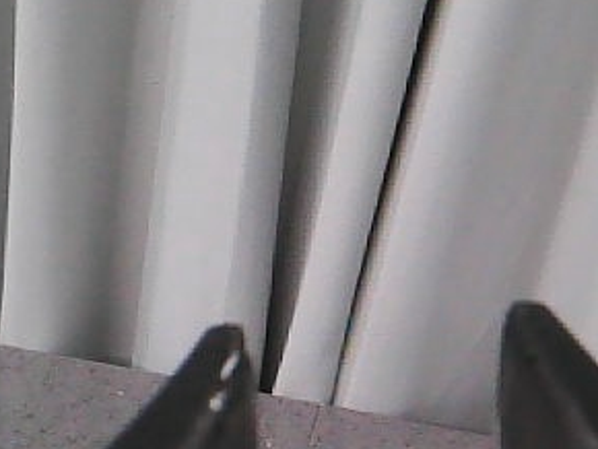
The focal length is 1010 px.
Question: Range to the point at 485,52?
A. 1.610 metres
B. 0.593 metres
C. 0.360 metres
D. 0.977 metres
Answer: B

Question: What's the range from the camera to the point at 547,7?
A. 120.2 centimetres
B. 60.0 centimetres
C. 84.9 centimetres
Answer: B

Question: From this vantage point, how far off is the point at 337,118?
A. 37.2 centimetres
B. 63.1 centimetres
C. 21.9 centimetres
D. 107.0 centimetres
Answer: B

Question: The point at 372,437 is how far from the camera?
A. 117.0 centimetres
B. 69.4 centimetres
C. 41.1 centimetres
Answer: B

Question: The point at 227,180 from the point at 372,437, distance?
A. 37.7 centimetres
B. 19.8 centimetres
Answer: B

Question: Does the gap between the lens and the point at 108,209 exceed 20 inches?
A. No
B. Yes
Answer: B

